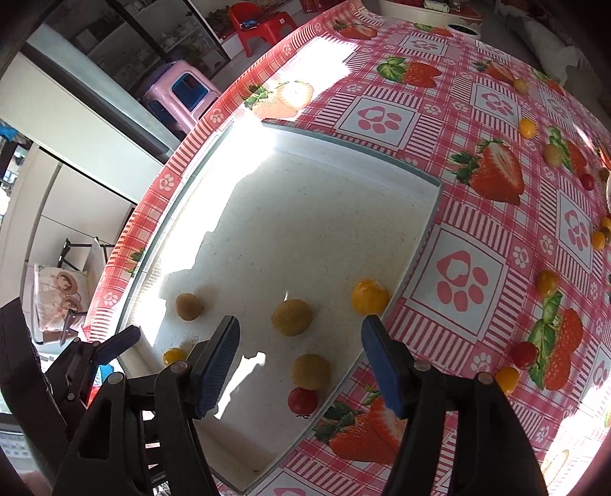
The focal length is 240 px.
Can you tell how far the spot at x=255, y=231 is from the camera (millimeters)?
202mm.
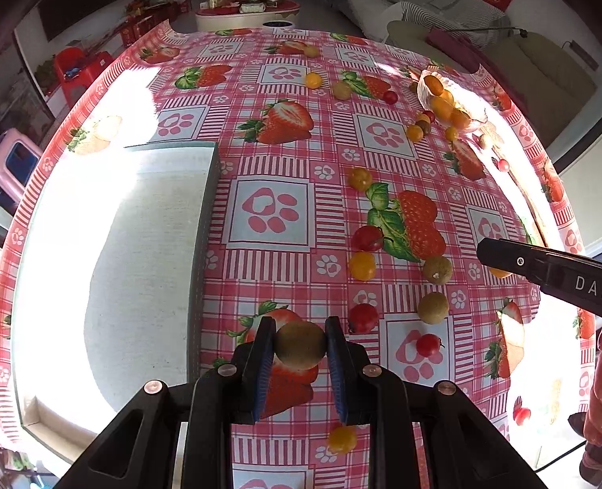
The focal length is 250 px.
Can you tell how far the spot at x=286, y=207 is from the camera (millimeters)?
209mm.
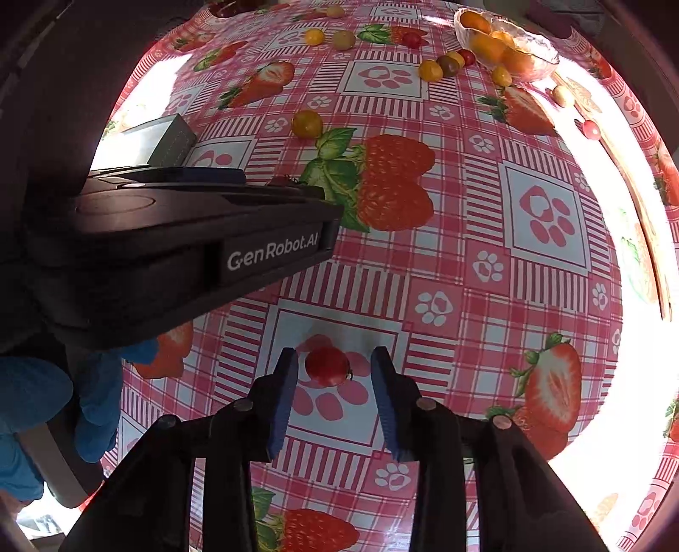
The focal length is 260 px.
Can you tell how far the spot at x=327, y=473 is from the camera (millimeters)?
117mm.
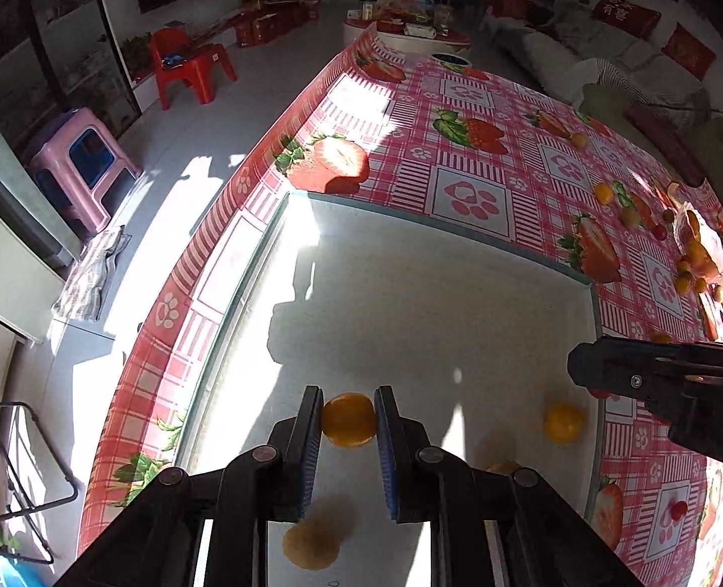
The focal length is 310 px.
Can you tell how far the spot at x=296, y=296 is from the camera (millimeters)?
179mm.
